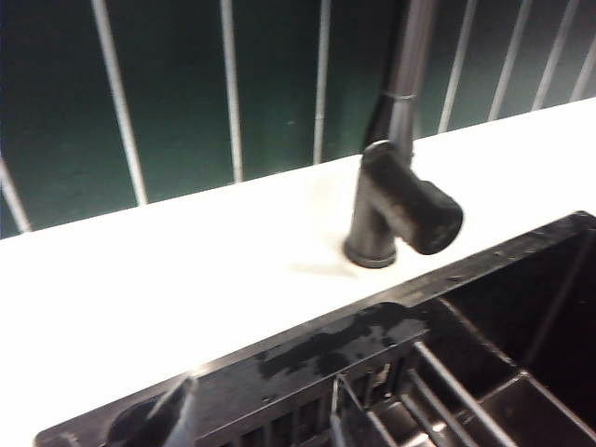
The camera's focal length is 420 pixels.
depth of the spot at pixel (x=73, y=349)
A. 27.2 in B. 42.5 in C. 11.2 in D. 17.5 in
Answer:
C. 11.2 in
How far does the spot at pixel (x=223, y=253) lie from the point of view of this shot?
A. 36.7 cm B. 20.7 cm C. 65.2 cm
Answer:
A. 36.7 cm
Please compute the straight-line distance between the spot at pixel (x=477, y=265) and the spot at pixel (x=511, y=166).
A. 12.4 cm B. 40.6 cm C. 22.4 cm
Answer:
C. 22.4 cm
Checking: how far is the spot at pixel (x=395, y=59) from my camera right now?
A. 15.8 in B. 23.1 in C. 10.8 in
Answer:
C. 10.8 in
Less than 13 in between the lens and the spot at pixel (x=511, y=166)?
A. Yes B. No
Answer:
B. No
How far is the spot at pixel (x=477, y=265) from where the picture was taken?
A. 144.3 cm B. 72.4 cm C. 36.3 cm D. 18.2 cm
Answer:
C. 36.3 cm
